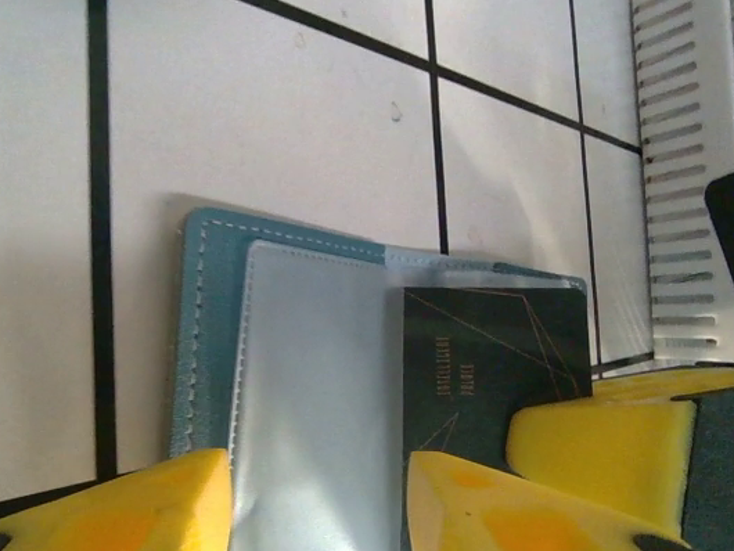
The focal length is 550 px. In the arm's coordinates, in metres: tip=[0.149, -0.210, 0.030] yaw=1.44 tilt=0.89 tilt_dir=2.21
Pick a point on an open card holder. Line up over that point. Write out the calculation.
Open card holder: pixel (285, 344)
Going straight down, the gripper lands at: (244, 456)
Gap right in the image: about 0.010 m
Gap up in the image: about 0.023 m
Image right, in the arm's axes = (cos(yaw), sin(yaw)) = (cos(1.44), sin(1.44)) = (0.130, 0.991)
Image up, in the arm's axes = (-sin(yaw), cos(yaw)) = (-0.991, 0.130)
Move = gap right * image right + gap up * image up = 0.010 * (0.130, 0.991) + 0.023 * (-0.991, 0.130) = (-0.021, 0.013) m
Target = tip + move = (0.149, -0.210) + (-0.021, 0.013) = (0.128, -0.197) m
Length of the move = sqrt((-0.021)^2 + 0.013^2) = 0.025 m
Lined up already (within 0.02 m)? 0.025 >= 0.02, so no
